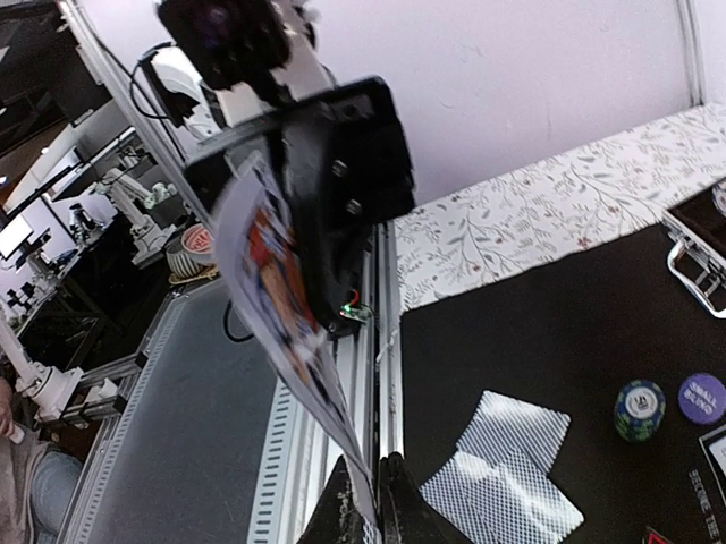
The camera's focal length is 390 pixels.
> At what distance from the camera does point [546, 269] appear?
420 millimeters
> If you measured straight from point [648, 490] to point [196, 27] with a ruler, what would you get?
373 millimeters
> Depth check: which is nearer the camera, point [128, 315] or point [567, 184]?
point [567, 184]
